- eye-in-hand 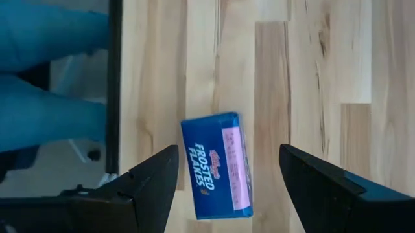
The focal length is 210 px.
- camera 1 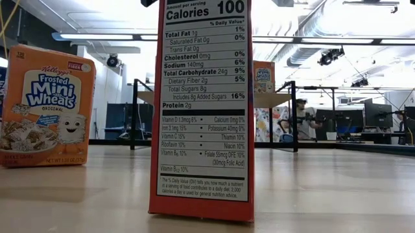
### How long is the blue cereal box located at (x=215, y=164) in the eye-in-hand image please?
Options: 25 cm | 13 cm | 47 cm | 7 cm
7 cm

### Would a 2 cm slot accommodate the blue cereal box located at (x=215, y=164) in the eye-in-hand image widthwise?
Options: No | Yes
No

